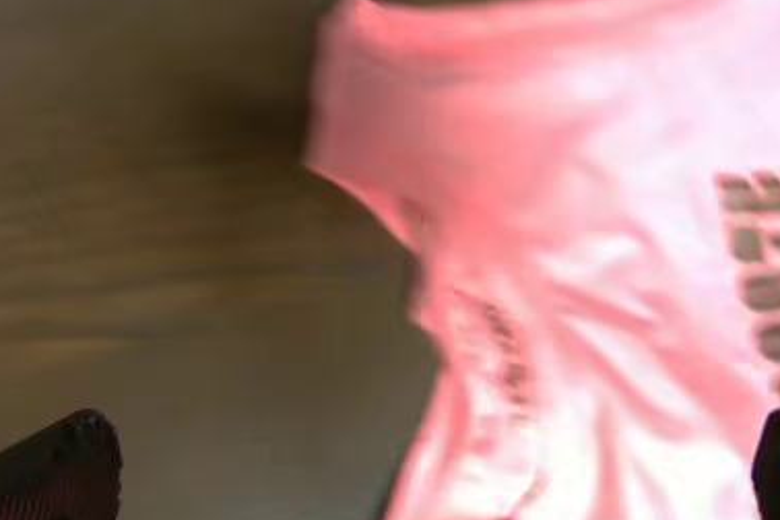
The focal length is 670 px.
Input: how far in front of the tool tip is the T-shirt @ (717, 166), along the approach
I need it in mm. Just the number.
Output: 213
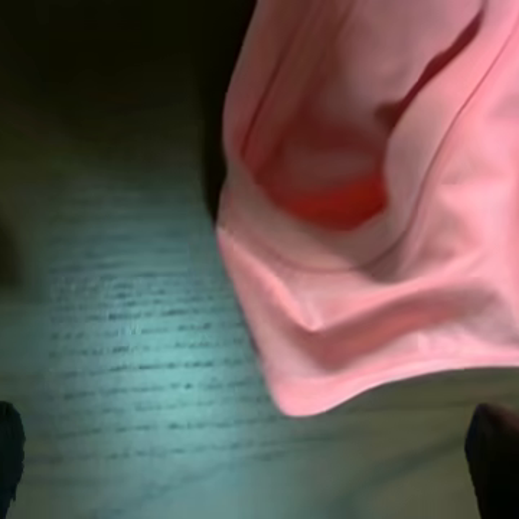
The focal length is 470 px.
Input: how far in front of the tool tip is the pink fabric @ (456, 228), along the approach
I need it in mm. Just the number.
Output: 61
